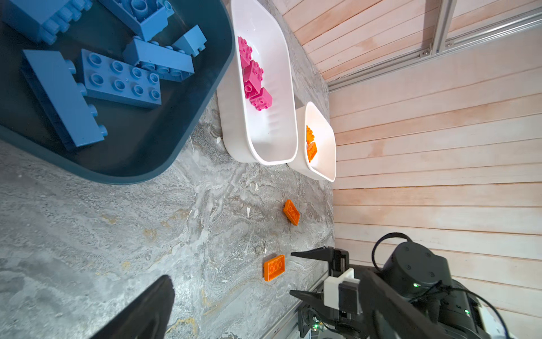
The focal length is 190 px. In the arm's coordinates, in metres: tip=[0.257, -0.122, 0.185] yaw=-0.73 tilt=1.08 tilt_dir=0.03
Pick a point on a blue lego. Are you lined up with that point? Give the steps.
Blue lego: pixel (48, 71)
Going straight down, the gripper lands at: (126, 249)
Offset right in the image ≈ -0.074 m
Offset up in the image ≈ 0.127 m
Image right, in the arm's axes = (cos(yaw), sin(yaw)) = (cos(-0.73), sin(-0.73)) = (0.745, -0.667)
Image up, in the arm's axes = (-sin(yaw), cos(yaw)) = (0.667, 0.745)
Move = offset right × image right + offset up × image up = -0.074 × (0.745, -0.667) + 0.127 × (0.667, 0.745) = (0.030, 0.144) m
Target = tip + move = (0.257, -0.122) + (0.030, 0.144) = (0.287, 0.022) m
Length of the move = √(0.030² + 0.144²) = 0.147 m
Lined up (within 0.02 m)? 0.147 ≥ 0.02, so no
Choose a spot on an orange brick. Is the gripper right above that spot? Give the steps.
Orange brick: pixel (273, 266)
Going straight down, the gripper lands at: (126, 249)
Offset right in the image ≈ 0.264 m
Offset up in the image ≈ -0.067 m
Image right, in the arm's axes = (cos(yaw), sin(yaw)) = (cos(-0.73), sin(-0.73)) = (0.745, -0.667)
Image up, in the arm's axes = (-sin(yaw), cos(yaw)) = (0.667, 0.745)
Move = offset right × image right + offset up × image up = 0.264 × (0.745, -0.667) + (-0.067) × (0.667, 0.745) = (0.152, -0.226) m
Target = tip + move = (0.257, -0.122) + (0.152, -0.226) = (0.409, -0.348) m
Length of the move = √(0.152² + (-0.226)²) = 0.272 m
Lined up (within 0.02 m)? 0.272 ≥ 0.02, so no
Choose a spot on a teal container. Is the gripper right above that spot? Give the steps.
Teal container: pixel (144, 143)
Going straight down, the gripper lands at: (126, 249)
Offset right in the image ≈ 0.001 m
Offset up in the image ≈ 0.104 m
Image right, in the arm's axes = (cos(yaw), sin(yaw)) = (cos(-0.73), sin(-0.73)) = (0.745, -0.667)
Image up, in the arm's axes = (-sin(yaw), cos(yaw)) = (0.667, 0.745)
Move = offset right × image right + offset up × image up = 0.001 × (0.745, -0.667) + 0.104 × (0.667, 0.745) = (0.070, 0.077) m
Target = tip + move = (0.257, -0.122) + (0.070, 0.077) = (0.327, -0.045) m
Length of the move = √(0.070² + 0.077²) = 0.104 m
Lined up (within 0.02 m)? 0.104 ≥ 0.02, so no
